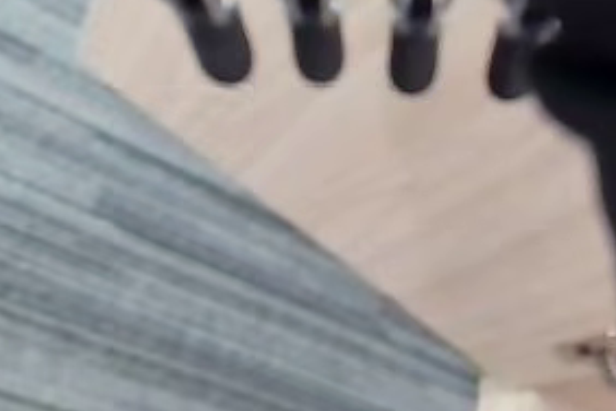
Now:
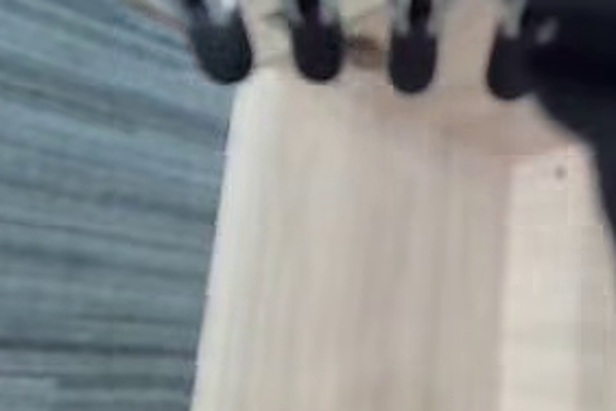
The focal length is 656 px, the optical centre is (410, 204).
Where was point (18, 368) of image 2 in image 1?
out of view
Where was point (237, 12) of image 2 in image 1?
on the gripper
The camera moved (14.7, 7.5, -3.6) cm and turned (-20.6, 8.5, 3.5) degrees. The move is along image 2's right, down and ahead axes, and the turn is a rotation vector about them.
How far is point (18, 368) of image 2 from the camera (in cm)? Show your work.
Same point in image 1: out of view, so can't triangulate
Depth by eye: about 51.1 cm
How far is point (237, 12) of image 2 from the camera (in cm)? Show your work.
Same point in image 1: it moves with the camera, so can't triangulate
Depth by eye: about 14.1 cm
